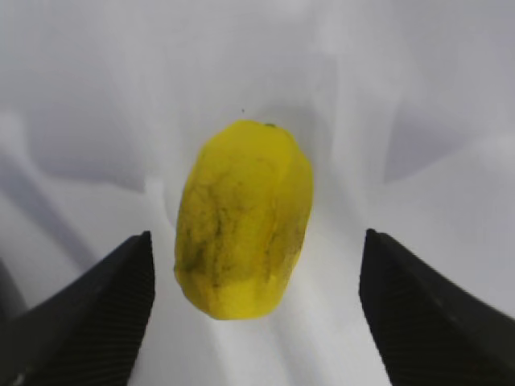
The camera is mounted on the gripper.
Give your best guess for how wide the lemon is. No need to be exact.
0.04 metres
